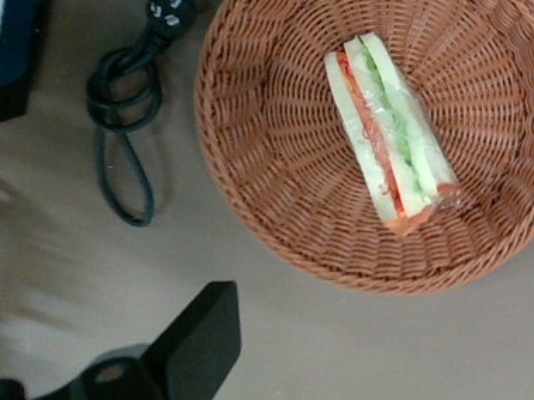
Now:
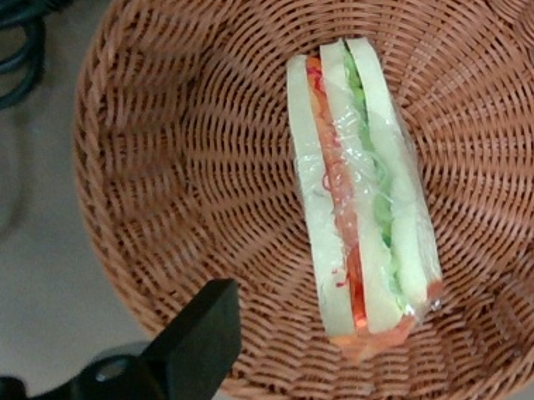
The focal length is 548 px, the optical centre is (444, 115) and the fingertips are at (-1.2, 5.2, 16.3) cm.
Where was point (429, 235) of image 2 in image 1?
[436, 155]
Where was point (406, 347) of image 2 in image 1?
[445, 235]
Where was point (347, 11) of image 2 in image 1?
[356, 14]
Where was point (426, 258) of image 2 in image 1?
[435, 169]
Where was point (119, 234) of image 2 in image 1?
[241, 192]
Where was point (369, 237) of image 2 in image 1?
[397, 162]
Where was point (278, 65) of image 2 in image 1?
[318, 60]
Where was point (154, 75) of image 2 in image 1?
[239, 84]
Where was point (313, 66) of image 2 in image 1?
[342, 59]
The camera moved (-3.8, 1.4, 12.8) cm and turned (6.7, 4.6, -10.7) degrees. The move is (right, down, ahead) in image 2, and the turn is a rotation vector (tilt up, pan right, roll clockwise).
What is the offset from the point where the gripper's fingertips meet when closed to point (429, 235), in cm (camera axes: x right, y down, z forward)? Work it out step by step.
In image 1: (436, 155)
Lens distortion: small
Corrected for the turn = (436, 155) rotated by (-6.7, -4.6, 10.7) degrees = (378, 214)
Parallax in x = 378 - 429 = -51 px
Pixels from centre = 378 - 444 = -66 px
Depth = (focal length * move right - pixels from centre * move ahead) / parallax = (548 * (-3.8) - (-66) * 12.8) / (-51) = (-2082.4 - (-844.8)) / (-51) = -1237.6 / (-51) = 24.3 cm
Right of the camera = (x - centre x) * depth / focal length = (429 - 444) * 24.3 / 548 = -0.7 cm
Down from the camera = (y - centre y) * depth / focal length = (235 - 115) * 24.3 / 548 = 5.3 cm
Offset = (right, down, depth) - fingertips = (-0.7, 5.3, 24.3) - (-1.2, 5.2, 16.3) = (0.5, 0.1, 8.0) cm
Between the fingers? no
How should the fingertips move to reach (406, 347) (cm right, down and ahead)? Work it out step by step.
In image 1: (445, 235)
Lens distortion: small
Corrected for the turn = (445, 235) rotated by (-6.7, -4.6, 10.7) degrees = (371, 298)
Parallax in y = 298 - 347 = -49 px
Pixels from centre = 298 - 115 = 183 px
Depth = (focal length * move down - pixels from centre * move ahead) / parallax = (548 * 1.4 - 183 * 12.8) / (-49) = (767.2 - 2342.4) / (-49) = -1575.2 / (-49) = 32.1 cm
Right of the camera = (x - centre x) * depth / focal length = (406 - 444) * 32.1 / 548 = -2.2 cm
Down from the camera = (y - centre y) * depth / focal length = (347 - 115) * 32.1 / 548 = 13.6 cm
Offset = (right, down, depth) - fingertips = (-2.2, 13.6, 32.1) - (-1.2, 5.2, 16.3) = (-1.0, 8.4, 15.8) cm
Between the fingers? no
